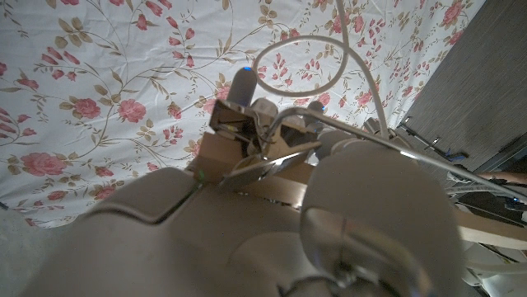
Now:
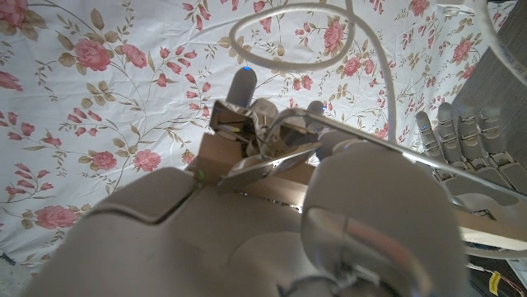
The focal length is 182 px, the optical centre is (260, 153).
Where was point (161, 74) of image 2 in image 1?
[141, 15]
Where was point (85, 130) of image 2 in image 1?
[63, 73]
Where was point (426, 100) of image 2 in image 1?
[411, 65]
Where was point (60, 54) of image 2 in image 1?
out of view
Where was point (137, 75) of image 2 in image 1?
[113, 14]
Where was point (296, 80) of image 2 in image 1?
[283, 33]
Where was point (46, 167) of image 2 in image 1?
[25, 112]
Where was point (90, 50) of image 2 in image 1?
out of view
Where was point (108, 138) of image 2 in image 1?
[89, 84]
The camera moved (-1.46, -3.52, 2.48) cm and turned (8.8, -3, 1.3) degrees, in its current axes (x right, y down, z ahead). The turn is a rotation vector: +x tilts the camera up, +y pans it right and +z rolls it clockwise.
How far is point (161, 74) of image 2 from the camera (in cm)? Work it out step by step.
Match in image 1: (141, 15)
Lens distortion: small, but non-square pixels can throw off triangulation
Depth by eye ≈ 37.4 cm
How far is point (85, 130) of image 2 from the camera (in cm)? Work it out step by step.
Match in image 1: (63, 73)
Lens distortion: small, but non-square pixels can throw off triangulation
Depth by eye ≈ 37.2 cm
